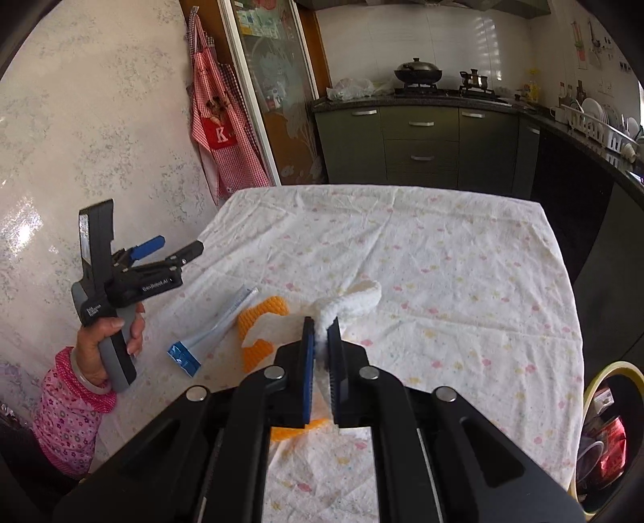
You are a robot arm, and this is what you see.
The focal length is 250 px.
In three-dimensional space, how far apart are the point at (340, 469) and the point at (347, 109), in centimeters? Straight-line distance, the point at (340, 469) to the point at (347, 109): 157.1 centimeters.
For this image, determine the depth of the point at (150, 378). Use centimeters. Seen from the camera, the point at (150, 378) lies at a depth of 22.8 centimeters.
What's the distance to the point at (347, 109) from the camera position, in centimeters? The point at (347, 109) has a depth from the camera of 126.7 centimeters.
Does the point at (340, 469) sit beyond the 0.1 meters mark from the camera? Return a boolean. true
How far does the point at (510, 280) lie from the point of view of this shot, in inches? Seen from the camera, the point at (510, 280) lies at a depth of 9.0 inches.
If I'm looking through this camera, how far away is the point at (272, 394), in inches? The z-distance from the camera to the point at (272, 394) is 2.7 inches.
